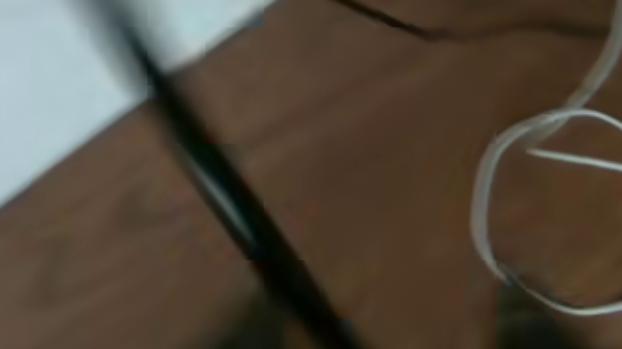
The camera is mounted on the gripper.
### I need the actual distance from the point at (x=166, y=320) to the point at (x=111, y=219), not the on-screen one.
9.3 cm.

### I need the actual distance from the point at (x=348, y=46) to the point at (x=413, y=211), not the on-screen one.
13.1 cm.

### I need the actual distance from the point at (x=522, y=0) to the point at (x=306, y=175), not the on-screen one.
18.9 cm.

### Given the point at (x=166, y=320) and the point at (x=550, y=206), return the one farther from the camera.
The point at (x=166, y=320).

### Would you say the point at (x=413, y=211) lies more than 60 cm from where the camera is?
Nope.

